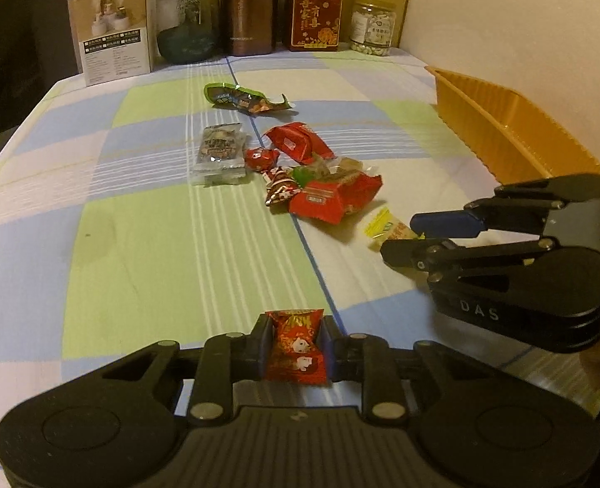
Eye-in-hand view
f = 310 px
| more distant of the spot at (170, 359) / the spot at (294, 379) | The spot at (294, 379) |
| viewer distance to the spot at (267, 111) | 351 mm |
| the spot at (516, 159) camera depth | 244 mm |
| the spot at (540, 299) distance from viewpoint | 85 mm |
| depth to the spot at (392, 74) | 505 mm |
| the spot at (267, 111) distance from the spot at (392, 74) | 308 mm |
